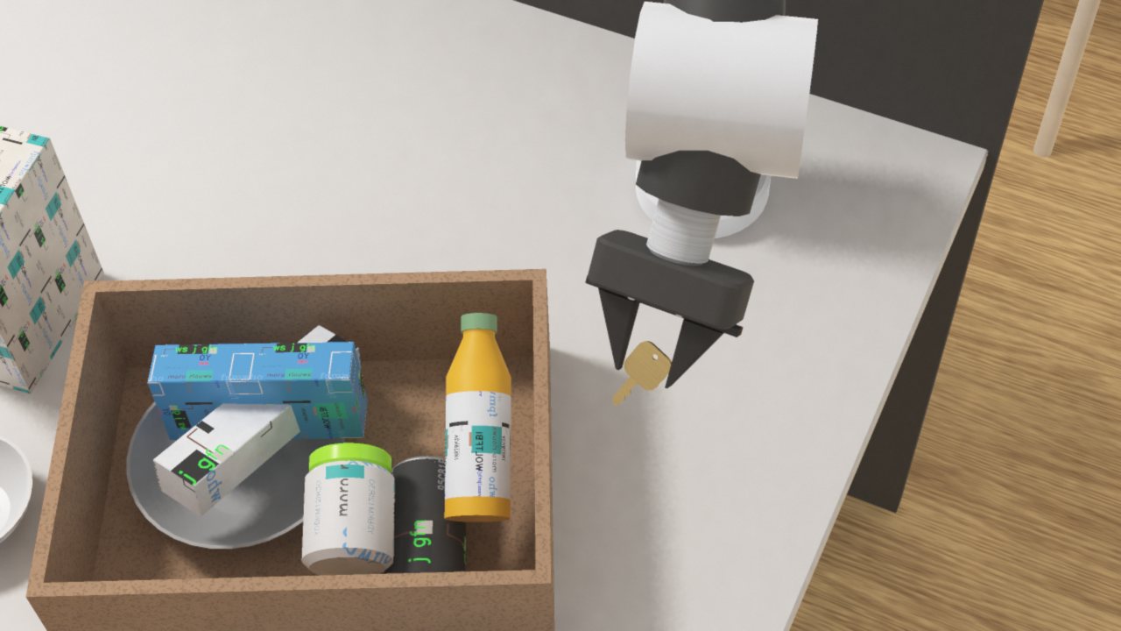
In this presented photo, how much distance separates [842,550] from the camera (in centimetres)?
223.9

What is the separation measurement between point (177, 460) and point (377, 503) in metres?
0.168

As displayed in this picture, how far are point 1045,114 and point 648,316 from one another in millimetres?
1237

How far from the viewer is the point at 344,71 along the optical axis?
1761 mm

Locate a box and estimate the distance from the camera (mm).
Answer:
(262, 379), 1379 mm

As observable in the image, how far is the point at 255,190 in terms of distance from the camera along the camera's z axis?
5.474ft

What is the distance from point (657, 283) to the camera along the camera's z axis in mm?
1074

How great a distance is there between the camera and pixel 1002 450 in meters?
2.323

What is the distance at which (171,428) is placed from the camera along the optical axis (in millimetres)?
1434

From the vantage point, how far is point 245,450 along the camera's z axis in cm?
137.8

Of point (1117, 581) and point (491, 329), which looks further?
point (1117, 581)

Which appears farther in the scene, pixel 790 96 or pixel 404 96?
pixel 404 96

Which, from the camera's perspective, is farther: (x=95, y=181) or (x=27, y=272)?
(x=95, y=181)

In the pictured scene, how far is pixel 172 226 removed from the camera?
5.394ft

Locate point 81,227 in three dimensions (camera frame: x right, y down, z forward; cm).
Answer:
(-44.0, -8.1, 154.8)

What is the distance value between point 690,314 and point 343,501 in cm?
39.1

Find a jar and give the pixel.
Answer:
(348, 511)

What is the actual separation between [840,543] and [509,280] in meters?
0.961

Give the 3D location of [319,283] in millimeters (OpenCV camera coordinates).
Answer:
(-208, -28, 1449)
